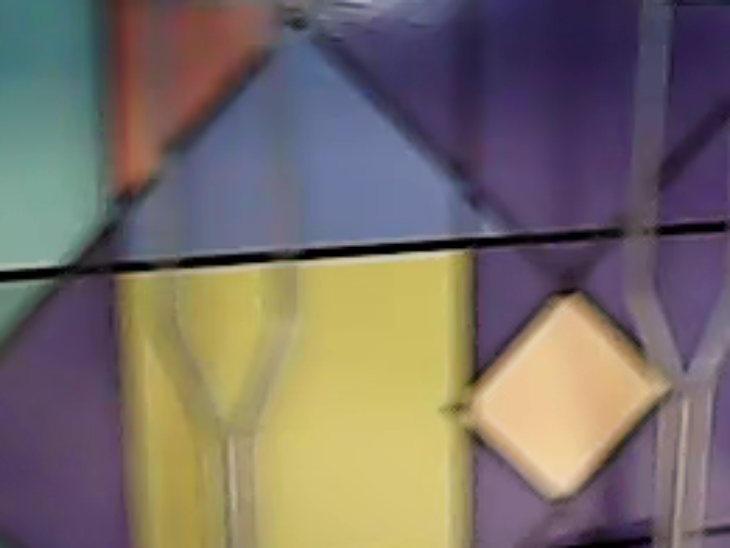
How far into the scene is pixel (258, 230), counting from the camera, in inches?

12.5

the depth at pixel (521, 465), in inches?

13.5

what is distance of pixel (37, 336) to the camera
Use inches.

12.3

How far is pixel (597, 93) to pixel (521, 465), in inches?

2.8

Measure the straight-line distance from pixel (37, 336) to pixel (118, 423). Use inches.

0.8

How far would I have to move to get from pixel (490, 434) to pixel (258, 230) in a straight line, in inches?

2.3

What's the range from the camera to pixel (278, 20), in inches?

12.1

What depth would a depth sensor at the camera report for pixel (597, 93), in inches?

12.8

